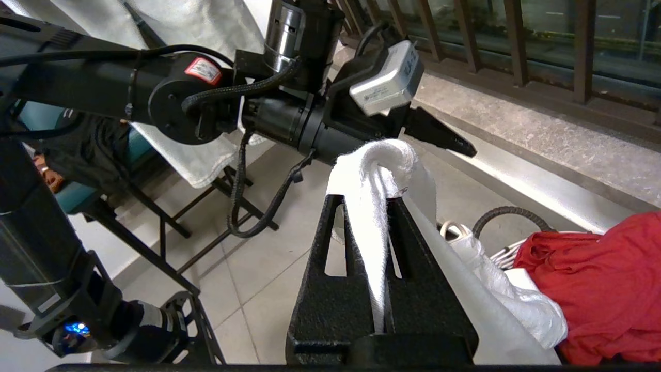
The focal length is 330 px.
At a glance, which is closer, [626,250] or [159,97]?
[159,97]

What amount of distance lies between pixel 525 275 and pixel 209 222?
1.42m

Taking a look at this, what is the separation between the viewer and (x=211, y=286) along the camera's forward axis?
1335 millimetres

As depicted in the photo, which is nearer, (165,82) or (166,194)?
(165,82)

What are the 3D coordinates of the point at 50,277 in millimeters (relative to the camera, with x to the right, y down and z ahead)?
(-322, 103, 381)

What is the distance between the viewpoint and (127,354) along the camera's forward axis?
18.75 inches

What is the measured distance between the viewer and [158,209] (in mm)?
1467

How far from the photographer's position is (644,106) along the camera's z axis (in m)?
0.55

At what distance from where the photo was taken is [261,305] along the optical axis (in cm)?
115.1

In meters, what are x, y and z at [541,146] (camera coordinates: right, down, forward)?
(0.415, -0.081, 0.658)

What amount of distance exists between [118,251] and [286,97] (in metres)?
1.64

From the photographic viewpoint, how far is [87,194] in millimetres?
966

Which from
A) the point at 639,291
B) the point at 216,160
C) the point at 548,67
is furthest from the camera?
the point at 216,160

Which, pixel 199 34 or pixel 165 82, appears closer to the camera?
pixel 165 82

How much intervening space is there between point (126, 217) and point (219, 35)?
1085mm

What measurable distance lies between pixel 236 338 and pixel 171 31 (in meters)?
0.93

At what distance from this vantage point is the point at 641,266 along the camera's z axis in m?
0.39

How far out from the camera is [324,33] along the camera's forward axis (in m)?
0.26

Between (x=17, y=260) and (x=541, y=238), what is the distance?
2.189 feet

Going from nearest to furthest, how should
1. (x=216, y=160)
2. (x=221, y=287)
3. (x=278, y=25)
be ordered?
(x=278, y=25), (x=216, y=160), (x=221, y=287)

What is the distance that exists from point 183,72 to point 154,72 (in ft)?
0.07

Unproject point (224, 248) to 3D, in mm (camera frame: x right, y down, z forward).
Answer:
(-464, 263, 1449)

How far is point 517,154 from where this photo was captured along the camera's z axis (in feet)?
2.33
